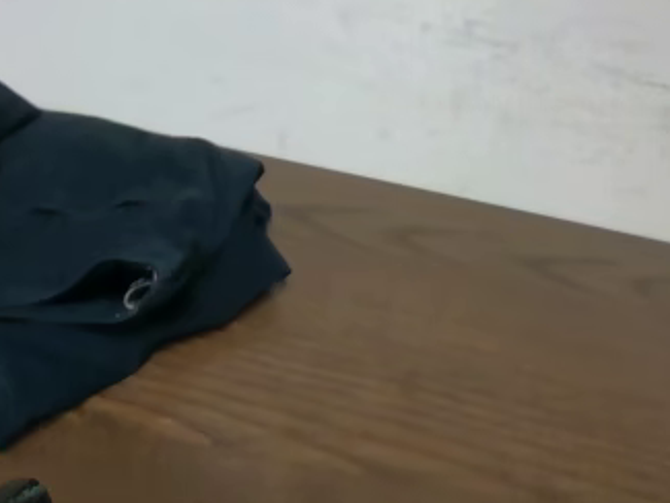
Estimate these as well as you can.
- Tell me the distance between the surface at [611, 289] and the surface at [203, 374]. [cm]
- Just about 33.7 centimetres.
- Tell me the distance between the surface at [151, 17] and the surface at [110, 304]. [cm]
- Just about 32.8 centimetres.
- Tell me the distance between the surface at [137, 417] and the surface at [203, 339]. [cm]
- Just about 6.9 centimetres.
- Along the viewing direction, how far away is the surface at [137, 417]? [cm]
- 32.4 centimetres from the camera.
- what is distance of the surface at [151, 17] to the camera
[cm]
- Its depth is about 57.6 centimetres.
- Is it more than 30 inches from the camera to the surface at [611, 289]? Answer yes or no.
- no
